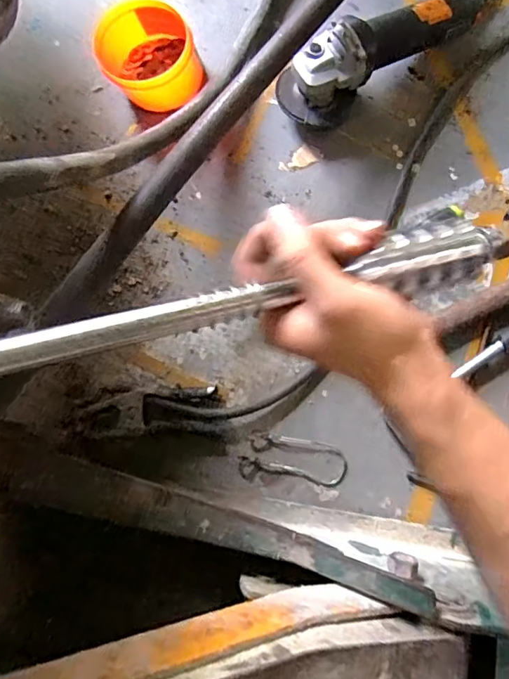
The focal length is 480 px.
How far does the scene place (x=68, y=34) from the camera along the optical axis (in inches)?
22.75

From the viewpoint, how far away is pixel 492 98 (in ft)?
1.67

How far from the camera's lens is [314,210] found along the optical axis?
558mm

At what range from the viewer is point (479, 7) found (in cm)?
47.3

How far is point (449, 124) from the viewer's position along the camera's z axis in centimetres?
52.1

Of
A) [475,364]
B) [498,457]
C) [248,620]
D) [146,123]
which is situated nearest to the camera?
[498,457]

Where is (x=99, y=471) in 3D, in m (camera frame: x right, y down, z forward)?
(-0.140, 0.107, 0.525)

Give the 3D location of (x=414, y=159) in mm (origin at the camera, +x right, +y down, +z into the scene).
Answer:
(195, -223, 531)

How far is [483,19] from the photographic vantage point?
48.2 centimetres

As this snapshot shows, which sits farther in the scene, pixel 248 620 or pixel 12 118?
pixel 12 118

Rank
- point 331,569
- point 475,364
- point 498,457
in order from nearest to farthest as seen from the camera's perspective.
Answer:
point 498,457 → point 331,569 → point 475,364

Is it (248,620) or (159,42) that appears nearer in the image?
(248,620)

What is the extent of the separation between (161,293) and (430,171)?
0.35 metres

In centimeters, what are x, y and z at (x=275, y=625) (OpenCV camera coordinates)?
(2.1, 19.5, 42.2)

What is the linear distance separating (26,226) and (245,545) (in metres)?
0.41

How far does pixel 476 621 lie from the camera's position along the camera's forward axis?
1.360 ft

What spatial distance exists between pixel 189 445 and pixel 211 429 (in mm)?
41

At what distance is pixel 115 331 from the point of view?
23.4cm

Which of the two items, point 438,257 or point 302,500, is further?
point 302,500

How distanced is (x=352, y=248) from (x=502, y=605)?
20.1 centimetres

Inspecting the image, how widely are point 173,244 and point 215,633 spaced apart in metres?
0.36

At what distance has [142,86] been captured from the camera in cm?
50.4

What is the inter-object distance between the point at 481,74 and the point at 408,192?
185 millimetres
